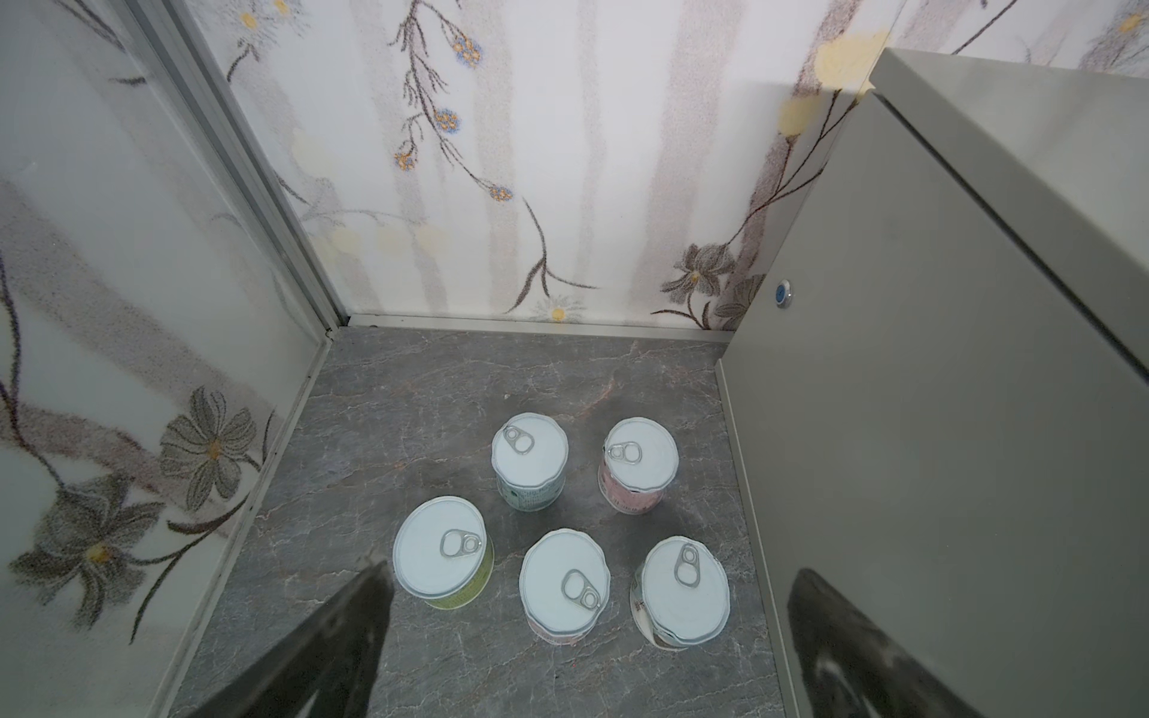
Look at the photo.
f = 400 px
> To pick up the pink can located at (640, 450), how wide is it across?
0.070 m.
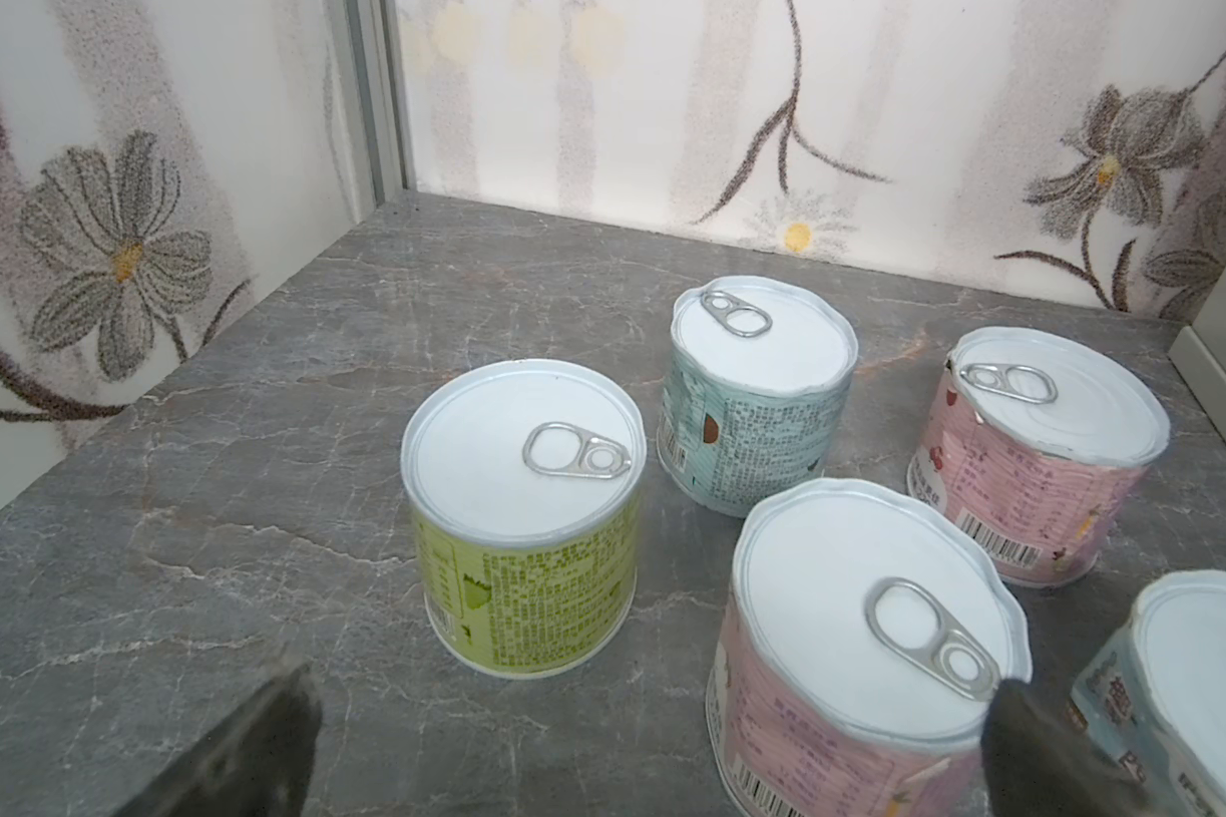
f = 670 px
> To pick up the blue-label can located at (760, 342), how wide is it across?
0.067 m.
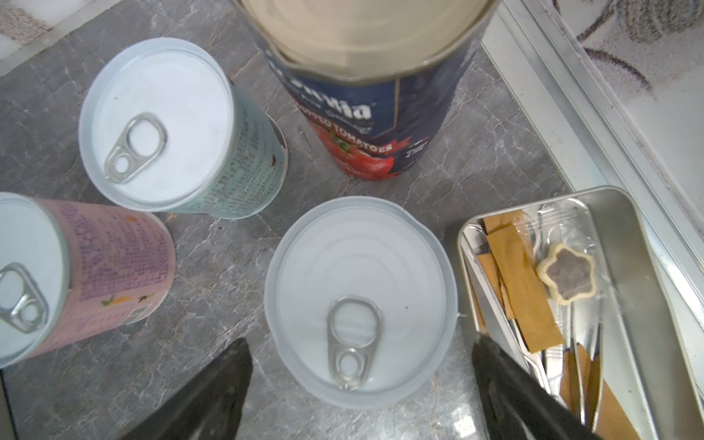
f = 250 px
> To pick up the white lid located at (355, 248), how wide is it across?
0.074 m.
